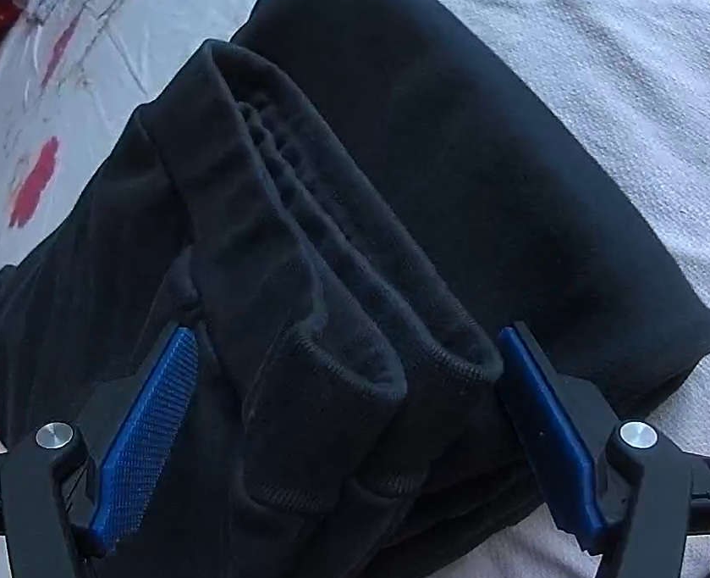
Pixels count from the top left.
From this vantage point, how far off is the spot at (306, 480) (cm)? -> 10.1
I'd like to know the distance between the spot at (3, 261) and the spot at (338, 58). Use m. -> 0.446
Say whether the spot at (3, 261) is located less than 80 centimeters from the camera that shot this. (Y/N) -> Y
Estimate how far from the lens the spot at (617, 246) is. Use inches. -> 4.3
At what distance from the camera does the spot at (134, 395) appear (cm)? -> 8.7
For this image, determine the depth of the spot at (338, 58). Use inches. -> 6.1
